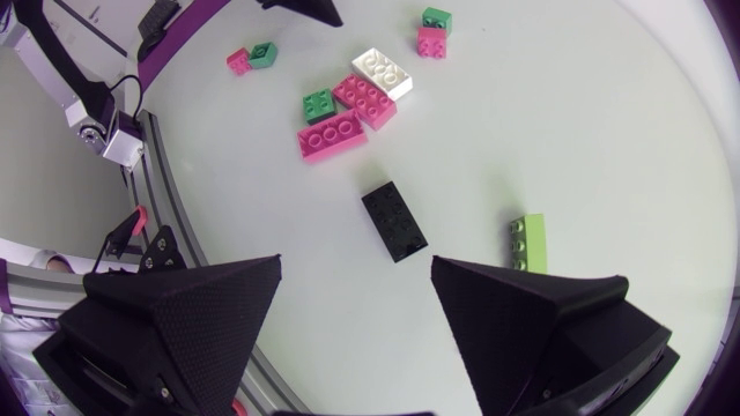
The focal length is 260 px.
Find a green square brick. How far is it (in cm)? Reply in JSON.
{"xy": [319, 109], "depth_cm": 26.0}
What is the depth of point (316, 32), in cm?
31.9
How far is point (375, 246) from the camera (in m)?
0.233
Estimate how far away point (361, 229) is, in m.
0.240
